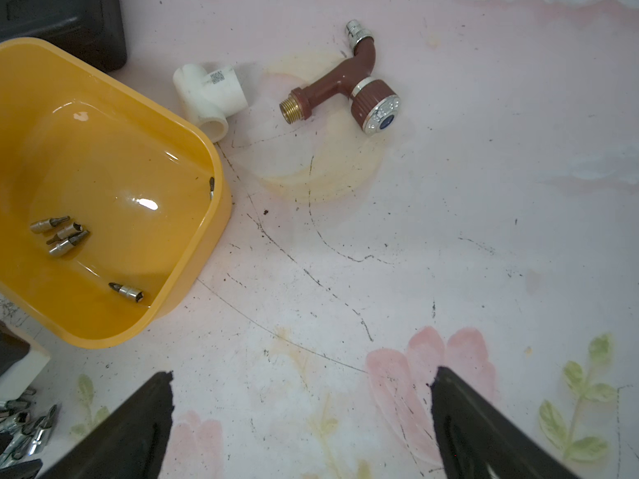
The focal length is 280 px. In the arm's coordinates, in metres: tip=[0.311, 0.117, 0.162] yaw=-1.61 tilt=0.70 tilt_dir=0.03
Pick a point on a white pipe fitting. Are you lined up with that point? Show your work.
White pipe fitting: at (210, 94)
Where the gripper would land if lowered straight down: (309, 333)
Gap right in the image ≈ -0.088 m
Gap up in the image ≈ 0.190 m
Image right, in the arm's axes = (cos(yaw), sin(yaw)) = (cos(-1.61), sin(-1.61)) = (-0.039, -0.999)
Image up, in the arm's axes = (-sin(yaw), cos(yaw)) = (0.999, -0.039)
Move = gap right · image right + gap up · image up = -0.088 · (-0.039, -0.999) + 0.190 · (0.999, -0.039) = (0.193, 0.081) m
New position = tip + move = (0.311, 0.117) + (0.193, 0.081) = (0.504, 0.198) m
Length of the move = √(0.193² + 0.081²) = 0.209 m
Lined up (within 0.02 m)? 0.209 ≥ 0.02, so no
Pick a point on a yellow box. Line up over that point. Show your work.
Yellow box: at (40, 140)
Where the gripper would land if lowered straight down: (309, 333)
Gap right in the image ≈ -0.275 m
Gap up in the image ≈ 0.169 m
Image right, in the arm's axes = (cos(yaw), sin(yaw)) = (cos(-1.61), sin(-1.61)) = (-0.039, -0.999)
Image up, in the arm's axes = (-sin(yaw), cos(yaw)) = (0.999, -0.039)
Move = gap right · image right + gap up · image up = -0.275 · (-0.039, -0.999) + 0.169 · (0.999, -0.039) = (0.180, 0.268) m
New position = tip + move = (0.311, 0.117) + (0.180, 0.268) = (0.491, 0.385) m
Length of the move = √(0.180² + 0.268²) = 0.323 m
Lined up already (within 0.02 m)? 0.323 ≥ 0.02, so no
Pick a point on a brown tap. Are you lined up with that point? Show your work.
Brown tap: at (350, 80)
Where the gripper would land if lowered straight down: (309, 333)
Gap right in the image ≈ 0.037 m
Gap up in the image ≈ 0.206 m
Image right, in the arm's axes = (cos(yaw), sin(yaw)) = (cos(-1.61), sin(-1.61)) = (-0.039, -0.999)
Image up, in the arm's axes = (-sin(yaw), cos(yaw)) = (0.999, -0.039)
Move = gap right · image right + gap up · image up = 0.037 · (-0.039, -0.999) + 0.206 · (0.999, -0.039) = (0.204, -0.045) m
New position = tip + move = (0.311, 0.117) + (0.204, -0.045) = (0.515, 0.072) m
Length of the move = √(0.204² + (-0.045)²) = 0.209 m
Lined up (within 0.02 m)? 0.209 ≥ 0.02, so no
